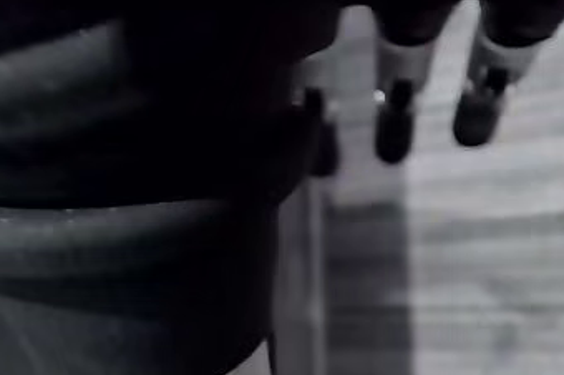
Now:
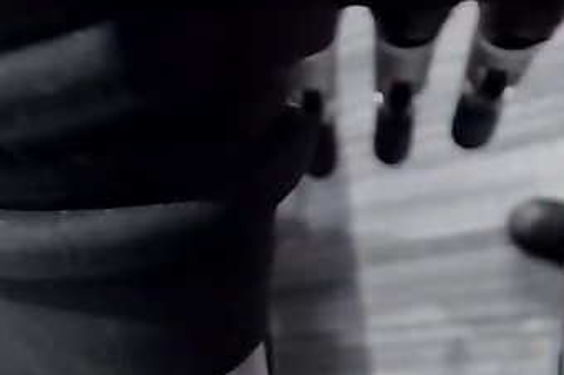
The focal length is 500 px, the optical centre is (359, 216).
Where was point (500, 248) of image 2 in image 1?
[562, 234]
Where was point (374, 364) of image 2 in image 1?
[418, 343]
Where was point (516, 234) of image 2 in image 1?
out of view
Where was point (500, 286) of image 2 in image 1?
[559, 273]
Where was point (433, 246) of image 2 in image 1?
[490, 228]
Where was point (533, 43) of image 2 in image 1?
on the gripper
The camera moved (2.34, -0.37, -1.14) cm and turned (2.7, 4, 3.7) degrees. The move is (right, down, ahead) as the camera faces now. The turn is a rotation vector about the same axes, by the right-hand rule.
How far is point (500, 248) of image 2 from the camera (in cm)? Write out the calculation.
In image 1: (562, 234)
Lens distortion: small
Without the rotation = (562, 234) rotated by (-2.7, -4, -3.7) degrees = (524, 245)
Shift in x = 524 - 500 = 24 px
Pixels from centre = 524 - 359 = 165 px
Depth = (focal length · move right - pixels from centre · move ahead) / shift = (500 · 2.34 - 165 · (-1.14)) / 24 = (1170 - (-188.1)) / 24 = 1358.1 / 24 = 56.6 cm
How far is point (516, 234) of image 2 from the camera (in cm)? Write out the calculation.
In image 1: out of view, so can't triangulate
Estimated depth ≈ 55.4 cm
